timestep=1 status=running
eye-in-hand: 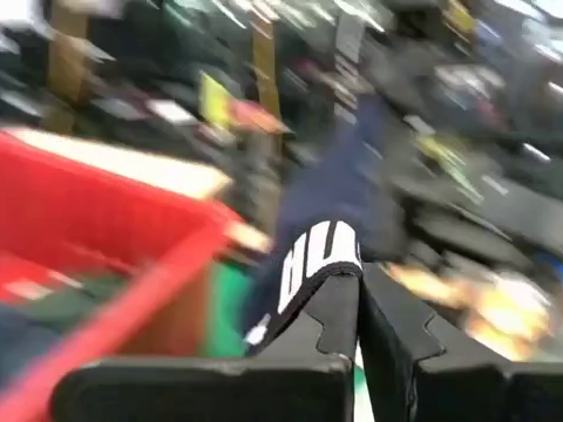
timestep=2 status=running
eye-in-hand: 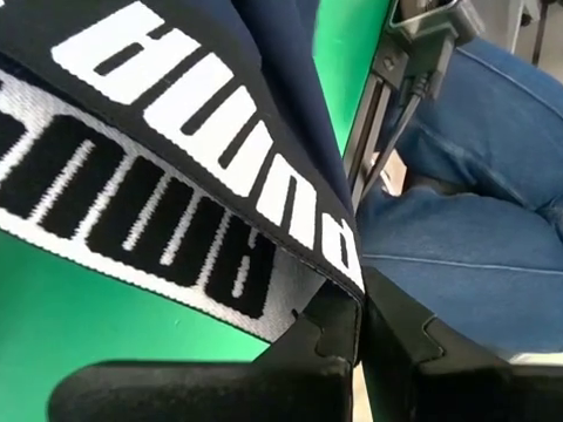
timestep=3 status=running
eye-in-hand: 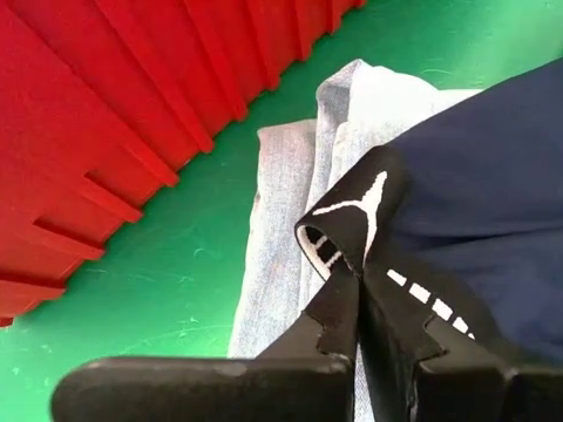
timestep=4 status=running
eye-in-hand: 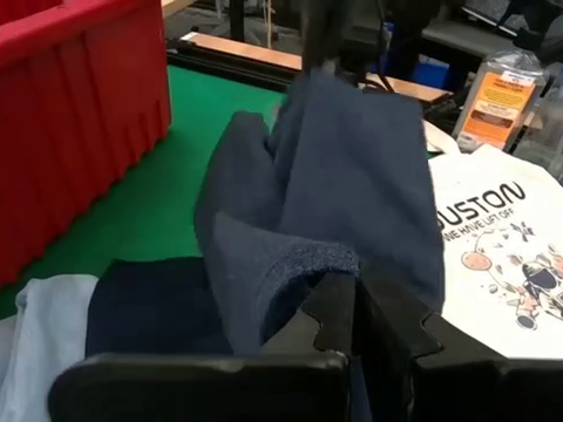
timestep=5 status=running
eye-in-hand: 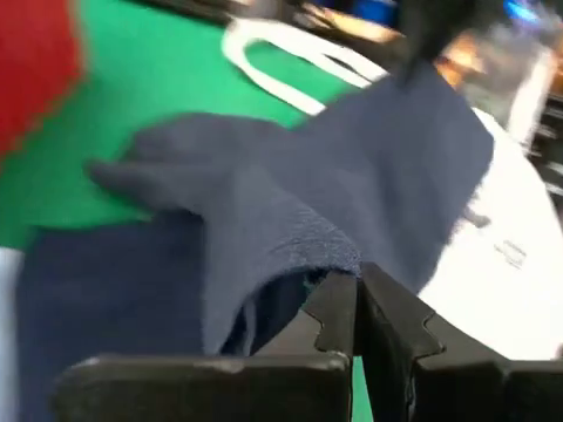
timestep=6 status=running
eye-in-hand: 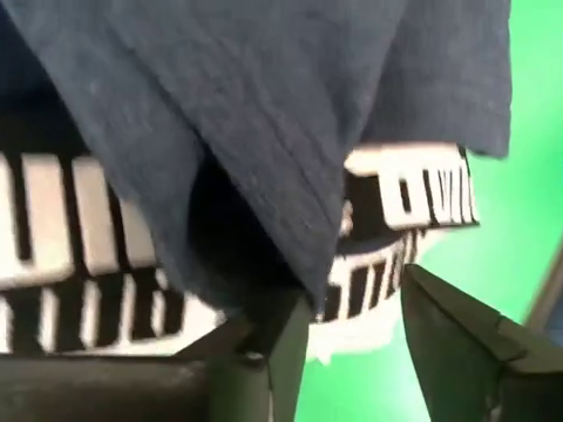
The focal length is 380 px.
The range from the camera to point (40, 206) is 8.5 cm.
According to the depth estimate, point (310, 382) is 20.7 cm from the camera.
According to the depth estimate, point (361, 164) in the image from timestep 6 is 11.3 cm from the camera.
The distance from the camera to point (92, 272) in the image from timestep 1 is 59.9 cm.
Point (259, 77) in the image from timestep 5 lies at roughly 52.2 cm from the camera.
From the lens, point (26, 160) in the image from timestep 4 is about 33.3 cm away.
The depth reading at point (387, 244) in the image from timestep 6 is 11.8 cm.
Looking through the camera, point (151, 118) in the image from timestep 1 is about 221.9 cm away.
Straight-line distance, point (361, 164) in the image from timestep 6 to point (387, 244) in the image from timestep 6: 2.7 cm.
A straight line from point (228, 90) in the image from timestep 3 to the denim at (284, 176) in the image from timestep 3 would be 7.4 cm long.
